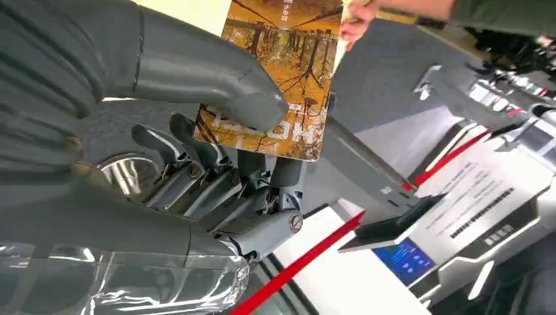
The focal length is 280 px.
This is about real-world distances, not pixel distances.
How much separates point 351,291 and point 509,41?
8.617 ft

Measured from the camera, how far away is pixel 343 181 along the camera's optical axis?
1281 millimetres

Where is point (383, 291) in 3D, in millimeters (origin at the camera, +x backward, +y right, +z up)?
(-3168, 1176, -1479)

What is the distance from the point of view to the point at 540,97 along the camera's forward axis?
1555mm

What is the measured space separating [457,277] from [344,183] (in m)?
4.87

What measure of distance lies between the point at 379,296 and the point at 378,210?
7.968 ft

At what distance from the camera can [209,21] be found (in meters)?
0.33

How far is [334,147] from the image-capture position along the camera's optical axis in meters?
1.40

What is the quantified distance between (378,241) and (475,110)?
2569mm

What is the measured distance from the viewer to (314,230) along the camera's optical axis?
3588mm

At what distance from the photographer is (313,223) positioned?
3656 millimetres

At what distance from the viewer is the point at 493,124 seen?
2762 millimetres

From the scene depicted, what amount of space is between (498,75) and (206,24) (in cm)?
198.5

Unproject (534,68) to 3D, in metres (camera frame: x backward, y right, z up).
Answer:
(-1.462, 1.335, 0.477)

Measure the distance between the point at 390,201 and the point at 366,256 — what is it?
2563 mm

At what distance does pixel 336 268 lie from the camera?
321.0cm

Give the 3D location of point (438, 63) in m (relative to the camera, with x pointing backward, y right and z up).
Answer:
(-3.115, 1.777, 1.072)

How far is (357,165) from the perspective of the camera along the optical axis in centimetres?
132.8
